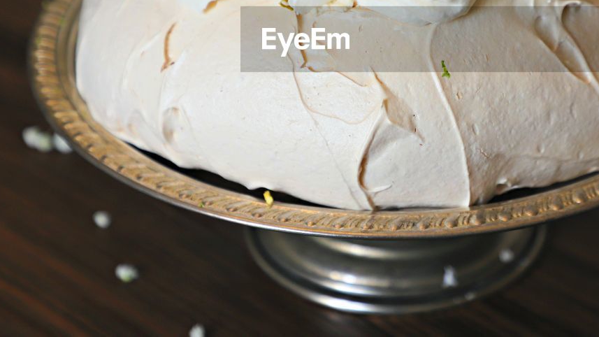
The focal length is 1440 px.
the depth at the cake stand base? Round it. 59cm
How far is the spot at pixel <486, 147> from me, looking through this camera? Round it. 52cm
Please tell me the depth of the spot at pixel <238, 161> as seen from the camera. Round it. 54cm
In this image, is the spot at pixel <433, 33> over 30cm away from the camera? yes
Looking at this photo, what's the depth of the spot at pixel <351, 122>? Round it. 52cm
Can you measure the cake stand base near <394, 268> to the spot at pixel <433, 33>? Round it. 12cm
how far the spot at pixel <351, 122> from the spot at pixel <486, 147>
Round it. 5cm
